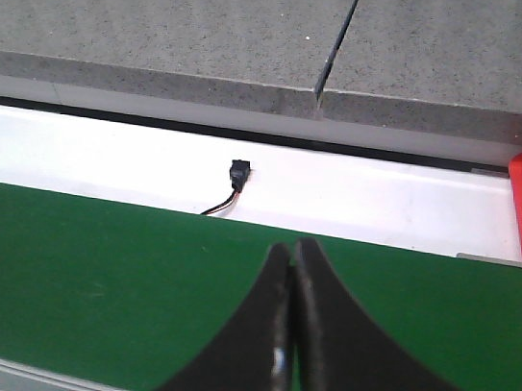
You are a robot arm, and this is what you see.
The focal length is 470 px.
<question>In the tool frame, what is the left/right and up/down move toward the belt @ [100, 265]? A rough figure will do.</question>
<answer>left by 15 cm / down by 15 cm</answer>
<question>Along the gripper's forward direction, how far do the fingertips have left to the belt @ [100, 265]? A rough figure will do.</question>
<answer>approx. 22 cm</answer>
